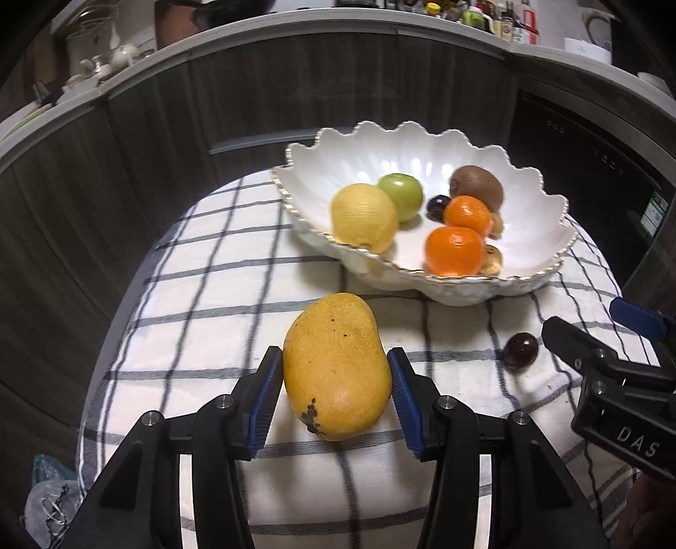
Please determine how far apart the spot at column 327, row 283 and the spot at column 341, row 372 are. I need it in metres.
approx 0.117m

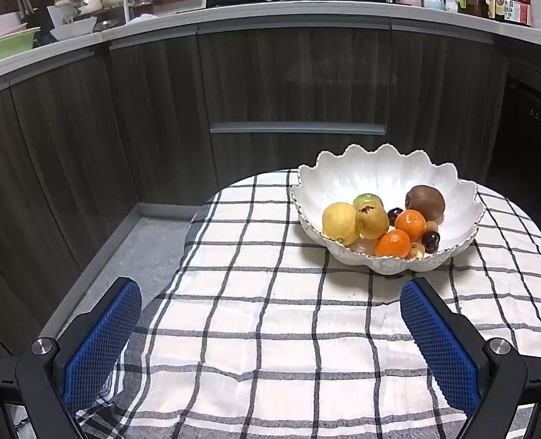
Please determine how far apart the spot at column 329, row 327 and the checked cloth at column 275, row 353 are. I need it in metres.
approx 0.067m

